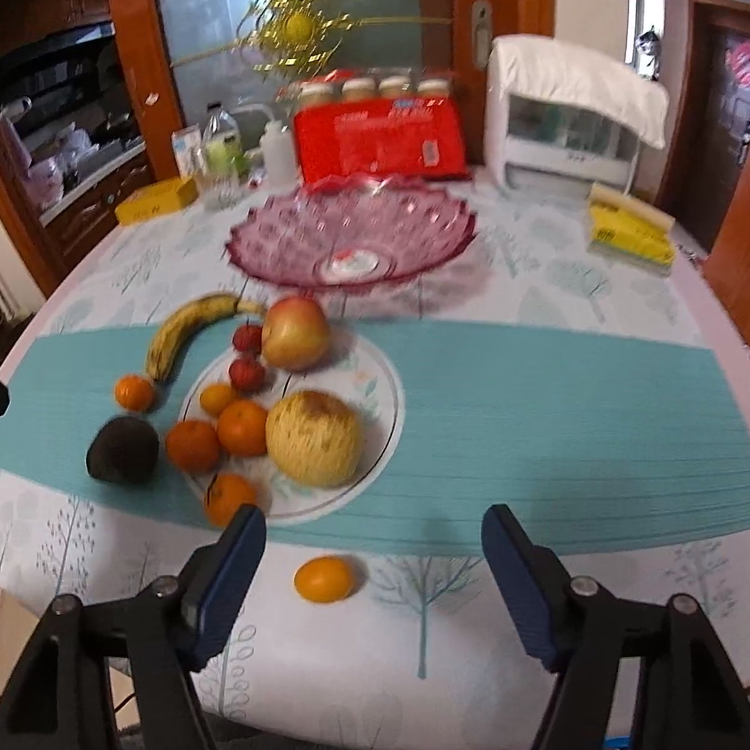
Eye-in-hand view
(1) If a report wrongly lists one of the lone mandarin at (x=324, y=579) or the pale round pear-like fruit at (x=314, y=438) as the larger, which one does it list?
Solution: The lone mandarin.
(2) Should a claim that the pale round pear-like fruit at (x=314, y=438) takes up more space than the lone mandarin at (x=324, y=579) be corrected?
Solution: No.
